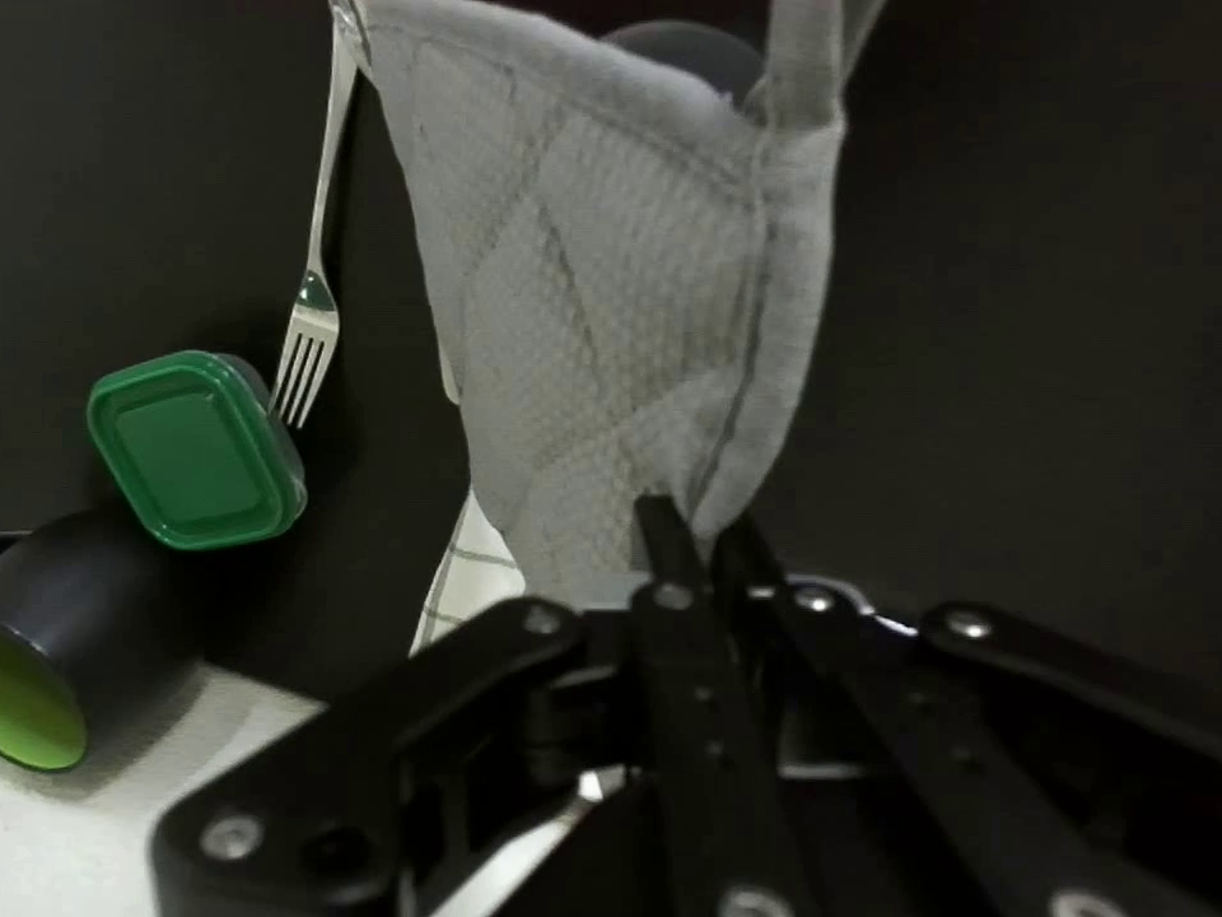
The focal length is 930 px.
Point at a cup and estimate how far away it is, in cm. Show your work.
Pixel: (66, 634)
Edges: (35, 531), (96, 748)
Apparent span = √((96 - 35)² + (748 - 531)²) = 225 px
True span ≈ 10.5 cm
Distance from the camera = focal length × true span / apparent span = 930 × 10.5 / 225 = 43.4 cm
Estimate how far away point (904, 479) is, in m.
0.355
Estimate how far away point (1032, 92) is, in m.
0.286
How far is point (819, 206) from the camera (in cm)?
13.5
